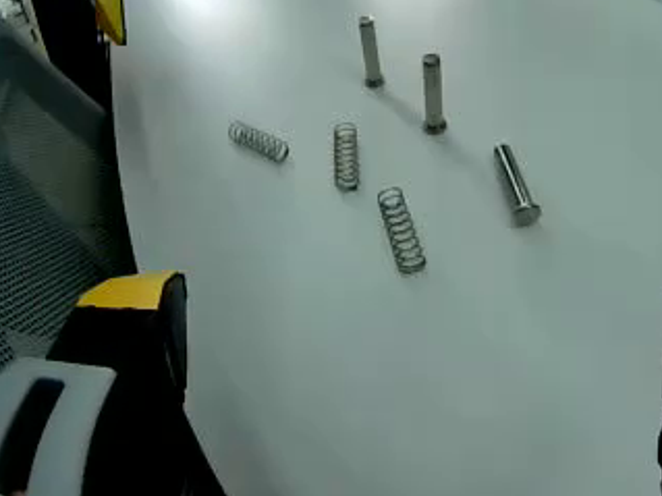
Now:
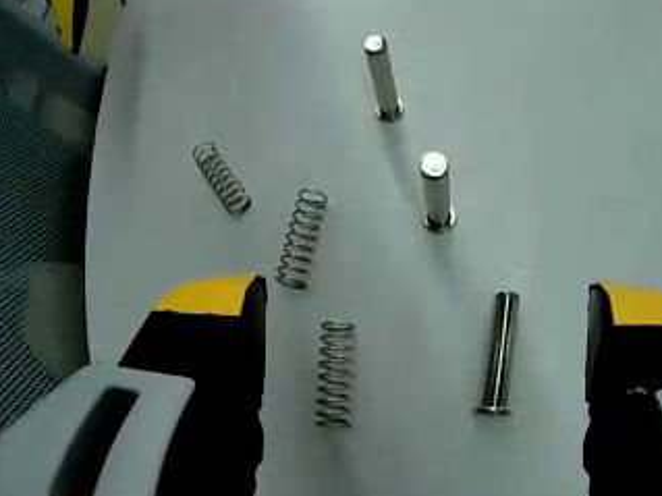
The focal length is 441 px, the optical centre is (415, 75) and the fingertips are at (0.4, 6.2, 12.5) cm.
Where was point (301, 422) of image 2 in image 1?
[383, 275]
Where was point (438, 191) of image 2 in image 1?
[435, 94]
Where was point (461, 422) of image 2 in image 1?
[501, 232]
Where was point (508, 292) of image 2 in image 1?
[501, 146]
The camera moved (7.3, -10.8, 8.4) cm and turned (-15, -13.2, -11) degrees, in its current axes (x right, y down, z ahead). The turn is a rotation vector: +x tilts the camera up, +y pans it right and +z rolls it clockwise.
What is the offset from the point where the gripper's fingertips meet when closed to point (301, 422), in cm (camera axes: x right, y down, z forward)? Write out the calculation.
Same point in image 1: (383, 275)
Lens distortion: too large to triangulate
Depth by eye: about 15.0 cm
Right of the camera: about -5.2 cm
Down from the camera: about 15.8 cm
Offset = (right, down, depth) - fingertips = (-5.2, 15.8, 15.0) - (0.4, 6.2, 12.5) = (-5.6, 9.6, 2.5) cm
Between the fingers? no
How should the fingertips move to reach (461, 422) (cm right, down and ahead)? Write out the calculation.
Same point in image 1: (501, 232)
Lens distortion: too large to triangulate
Depth by eye: about 14.8 cm
Right of the camera: about 2.0 cm
Down from the camera: about 15.1 cm
Offset = (right, down, depth) - fingertips = (2.0, 15.1, 14.8) - (0.4, 6.2, 12.5) = (1.6, 8.9, 2.3) cm
Between the fingers? no
